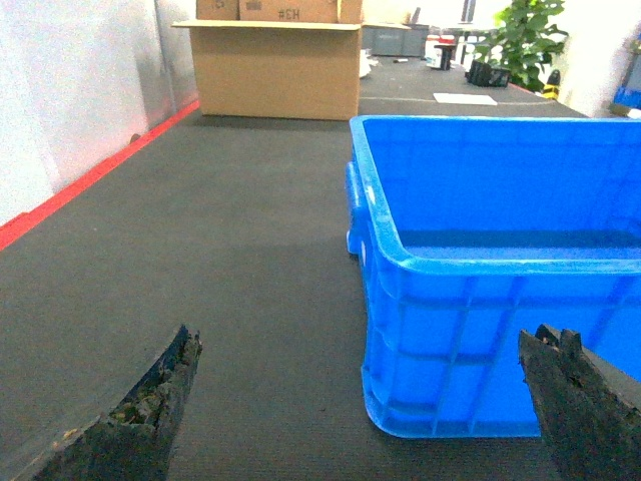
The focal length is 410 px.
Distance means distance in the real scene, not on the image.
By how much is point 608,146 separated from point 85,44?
0.934 meters

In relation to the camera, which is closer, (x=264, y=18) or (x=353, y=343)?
(x=353, y=343)

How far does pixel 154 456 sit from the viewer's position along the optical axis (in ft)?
0.255

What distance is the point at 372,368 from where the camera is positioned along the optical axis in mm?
332

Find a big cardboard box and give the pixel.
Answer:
[278, 69]

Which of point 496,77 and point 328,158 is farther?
point 496,77

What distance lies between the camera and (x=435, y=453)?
0.311 metres

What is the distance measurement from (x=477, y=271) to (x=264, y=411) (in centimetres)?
21.6

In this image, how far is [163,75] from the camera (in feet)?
3.778

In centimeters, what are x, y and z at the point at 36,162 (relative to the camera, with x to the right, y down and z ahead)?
(-49.6, -14.8, 68.2)

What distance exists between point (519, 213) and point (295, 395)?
1.332 ft

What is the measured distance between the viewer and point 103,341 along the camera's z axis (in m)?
0.406

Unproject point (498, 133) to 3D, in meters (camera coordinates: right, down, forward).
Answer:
(0.212, -0.147, 0.507)

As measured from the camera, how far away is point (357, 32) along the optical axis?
40.46 inches

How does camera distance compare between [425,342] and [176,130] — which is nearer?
[425,342]

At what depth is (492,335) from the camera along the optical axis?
0.259m

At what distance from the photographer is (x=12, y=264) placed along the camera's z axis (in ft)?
1.710

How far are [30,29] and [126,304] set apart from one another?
53.7 cm
